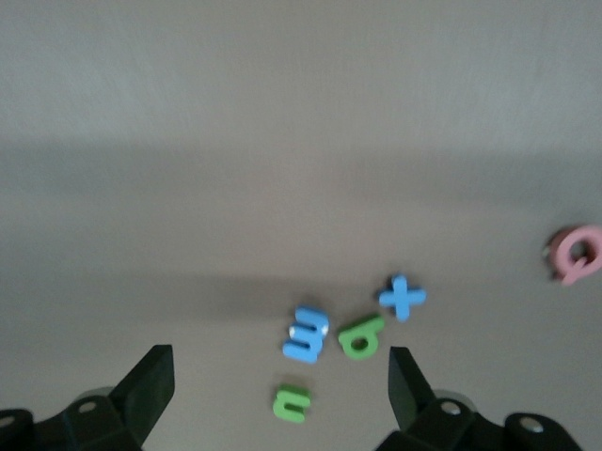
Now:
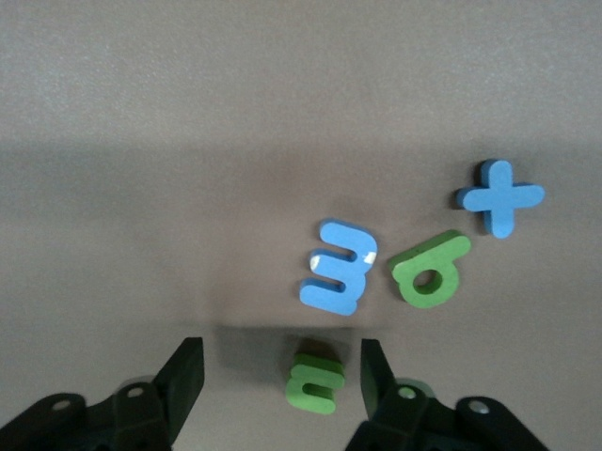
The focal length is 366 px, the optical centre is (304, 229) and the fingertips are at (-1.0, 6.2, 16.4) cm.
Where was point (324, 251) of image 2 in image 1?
[298, 324]
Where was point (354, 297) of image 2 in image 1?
[315, 352]
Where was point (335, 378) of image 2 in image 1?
[304, 399]
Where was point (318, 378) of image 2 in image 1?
[293, 399]
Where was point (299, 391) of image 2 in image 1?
[281, 407]
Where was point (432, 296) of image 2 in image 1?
[362, 353]
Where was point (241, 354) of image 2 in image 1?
[245, 383]
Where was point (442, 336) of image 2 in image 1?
[370, 376]
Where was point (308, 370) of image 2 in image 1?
[287, 394]
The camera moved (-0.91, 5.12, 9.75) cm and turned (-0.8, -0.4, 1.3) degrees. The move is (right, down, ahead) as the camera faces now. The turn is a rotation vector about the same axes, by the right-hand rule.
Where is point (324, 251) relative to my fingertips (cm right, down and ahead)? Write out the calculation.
Match in image 1: (298, 324)
Lens distortion: small
Without the rotation = (298, 324) rotated by (0.8, 0.4, -1.3) degrees = (303, 319)
Disparity in y = 319 - 251 = 68 px
Pixels from centre = 319 - 229 = 90 px
Depth = (focal length * move down - pixels from centre * move ahead) / disparity = (366 * 5.12 - 90 * 9.75) / 68 = (1873.92 - 877.5) / 68 = 996.42 / 68 = 14.7 cm
Right of the camera = (x - centre x) * depth / focal length = (324 - 304) * 14.7 / 366 = 0.8 cm
Down from the camera = (y - centre y) * depth / focal length = (251 - 229) * 14.7 / 366 = 0.9 cm
From the fingertips = (right, down, depth) - fingertips = (0.8, 0.9, 14.7) - (-1.0, 6.2, 16.4) = (1.8, -5.3, -1.7) cm
Between the fingers? no
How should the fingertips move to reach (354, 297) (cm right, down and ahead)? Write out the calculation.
Match in image 1: (315, 352)
Lens distortion: small
Without the rotation = (315, 352) rotated by (0.8, 0.4, -1.3) degrees = (320, 346)
Disparity in y = 346 - 297 = 49 px
Pixels from centre = 346 - 229 = 117 px
Depth = (focal length * move down - pixels from centre * move ahead) / disparity = (366 * 5.12 - 117 * 9.75) / 49 = (1873.92 - 1140.75) / 49 = 733.17 / 49 = 15.0 cm
Right of the camera = (x - centre x) * depth / focal length = (354 - 304) * 15.0 / 366 = 2.0 cm
Down from the camera = (y - centre y) * depth / focal length = (297 - 229) * 15.0 / 366 = 2.8 cm
From the fingertips = (right, down, depth) - fingertips = (2.0, 2.8, 15.0) - (-1.0, 6.2, 16.4) = (3.0, -3.4, -1.4) cm
Between the fingers? no
